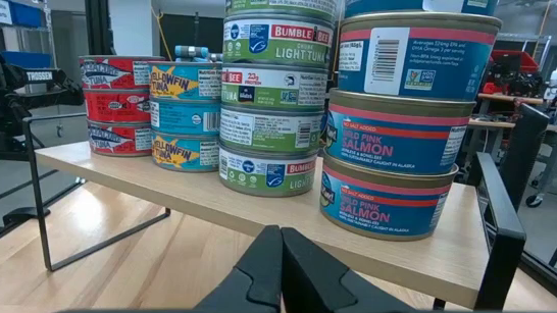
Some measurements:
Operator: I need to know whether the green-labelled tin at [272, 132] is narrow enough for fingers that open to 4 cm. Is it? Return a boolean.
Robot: true
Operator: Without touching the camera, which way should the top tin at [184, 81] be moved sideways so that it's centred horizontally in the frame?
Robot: right
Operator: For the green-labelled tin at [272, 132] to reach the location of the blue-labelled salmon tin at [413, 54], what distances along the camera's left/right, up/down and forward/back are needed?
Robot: right by 6.6 cm / up by 2.7 cm / back by 7.3 cm
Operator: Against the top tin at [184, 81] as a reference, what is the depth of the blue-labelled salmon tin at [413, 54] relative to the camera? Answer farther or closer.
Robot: closer
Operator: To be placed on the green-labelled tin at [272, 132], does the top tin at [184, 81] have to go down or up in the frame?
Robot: down
